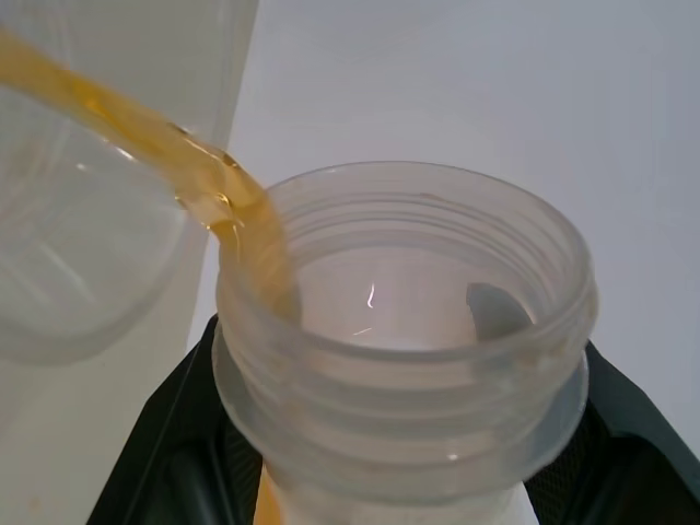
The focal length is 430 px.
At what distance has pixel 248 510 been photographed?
0.073 metres

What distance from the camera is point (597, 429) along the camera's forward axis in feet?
0.212

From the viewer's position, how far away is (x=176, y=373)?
69mm

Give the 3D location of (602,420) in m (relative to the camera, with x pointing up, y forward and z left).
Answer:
(-0.024, 0.064, -0.039)

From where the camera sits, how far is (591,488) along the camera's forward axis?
0.065 metres

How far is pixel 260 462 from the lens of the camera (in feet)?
0.235

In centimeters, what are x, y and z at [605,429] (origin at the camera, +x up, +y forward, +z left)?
(-2.5, 6.4, -3.9)

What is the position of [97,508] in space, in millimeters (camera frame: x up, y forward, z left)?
(-33, 56, 33)

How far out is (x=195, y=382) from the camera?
2.66 inches

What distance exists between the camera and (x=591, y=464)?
65mm

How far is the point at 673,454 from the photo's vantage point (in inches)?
2.35

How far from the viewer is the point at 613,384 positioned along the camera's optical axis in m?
0.069
